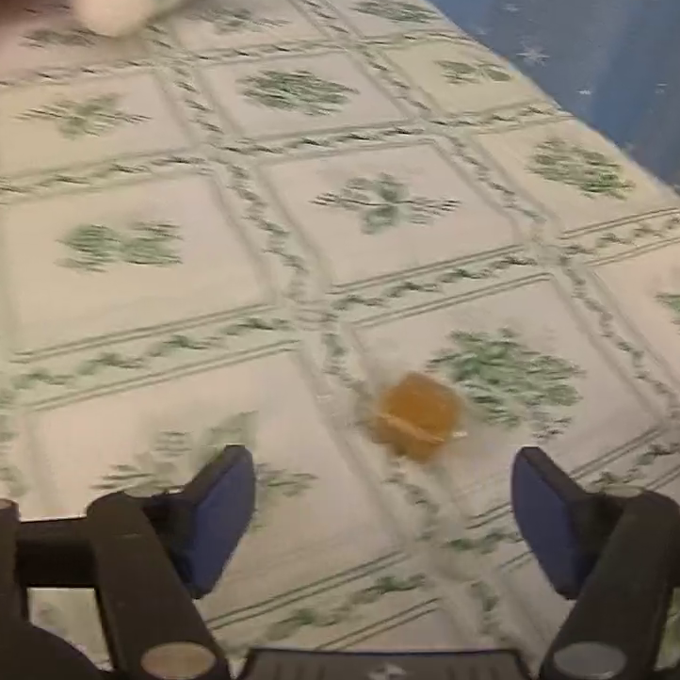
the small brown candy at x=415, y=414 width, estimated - 0.9 in
